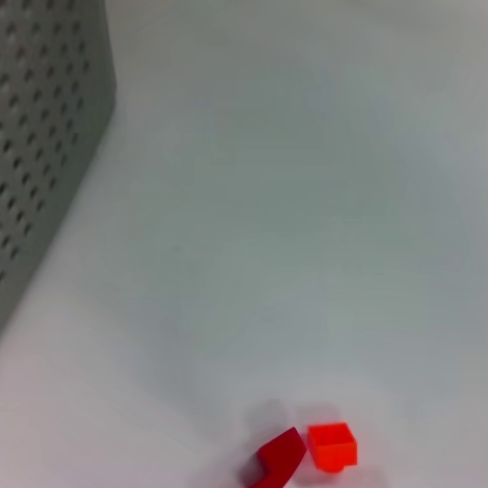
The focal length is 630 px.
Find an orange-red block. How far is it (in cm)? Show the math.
Position in the image: (333, 445)
Endpoints: (330, 423), (335, 472)
Size in the image = √((335 − 330)² + (472 − 423)²) = 49 px
Real size ≈ 1.8 cm
Depth = focal length × real size / size in the image = 630 × 1.8 / 49 = 23.1 cm
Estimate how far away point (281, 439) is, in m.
0.233
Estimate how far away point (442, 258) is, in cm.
28.0
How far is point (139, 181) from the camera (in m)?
0.283
